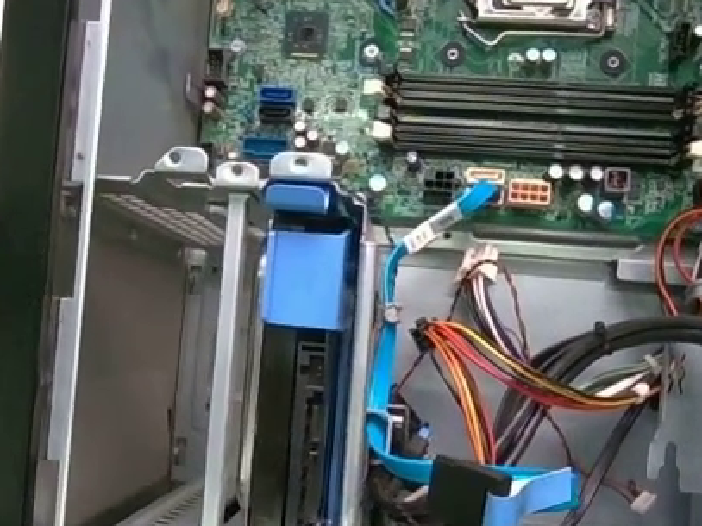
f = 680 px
Camera-to-surface at x=401, y=150 range?
Approx. 33.6 cm.
I'd like the distance from the camera to the surface at x=40, y=47.
Approx. 18.8 cm.
Estimate the depth separation of the surface at x=539, y=392 relative to the surface at x=249, y=473.
Approx. 6.6 cm.
Check whether the distance from the camera to the surface at x=300, y=475 exceeds 8 cm. Reply YES or NO.
YES.
how far is the surface at x=90, y=109 from the surface at x=401, y=150 in real life
Approx. 17.3 cm.
I want to know how far the surface at x=90, y=109 is from the camera.
Approx. 19.2 cm.
What's the depth of the surface at x=61, y=313 in this frame?
Approx. 18.5 cm.
